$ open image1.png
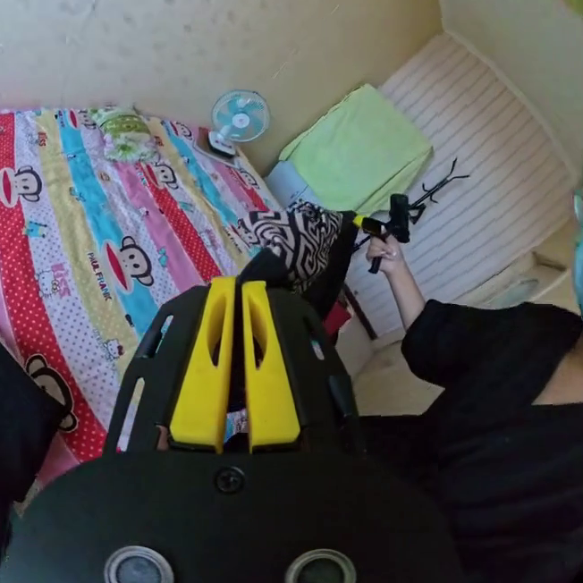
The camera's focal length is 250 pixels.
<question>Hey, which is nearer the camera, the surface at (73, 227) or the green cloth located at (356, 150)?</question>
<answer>The surface at (73, 227)</answer>
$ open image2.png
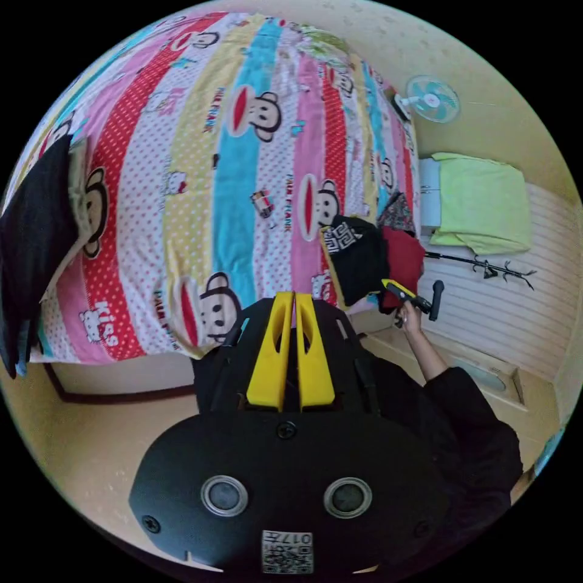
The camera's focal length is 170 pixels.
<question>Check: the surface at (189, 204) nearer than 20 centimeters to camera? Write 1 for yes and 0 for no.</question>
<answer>0</answer>
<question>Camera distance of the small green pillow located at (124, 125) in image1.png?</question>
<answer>83.2 centimeters</answer>
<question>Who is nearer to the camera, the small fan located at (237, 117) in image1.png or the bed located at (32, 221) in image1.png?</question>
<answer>The bed</answer>
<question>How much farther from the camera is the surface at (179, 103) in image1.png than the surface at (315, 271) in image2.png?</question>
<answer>61.3 centimeters</answer>
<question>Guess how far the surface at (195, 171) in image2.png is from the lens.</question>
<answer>26.5 centimeters</answer>
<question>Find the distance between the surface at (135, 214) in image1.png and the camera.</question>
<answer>76.0 centimeters</answer>
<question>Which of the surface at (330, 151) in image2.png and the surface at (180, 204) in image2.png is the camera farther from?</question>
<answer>The surface at (330, 151) in image2.png</answer>
